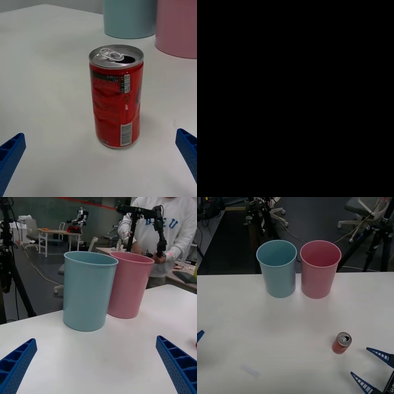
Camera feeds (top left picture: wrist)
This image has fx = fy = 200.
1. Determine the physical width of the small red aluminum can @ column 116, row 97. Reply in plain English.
The width of the small red aluminum can @ column 116, row 97 is 5 cm.
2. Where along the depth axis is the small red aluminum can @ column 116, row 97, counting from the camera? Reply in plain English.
The camera is separated from the small red aluminum can @ column 116, row 97 by 19 cm.
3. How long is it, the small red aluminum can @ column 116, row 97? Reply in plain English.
End to end, the small red aluminum can @ column 116, row 97 spans about 11 cm.
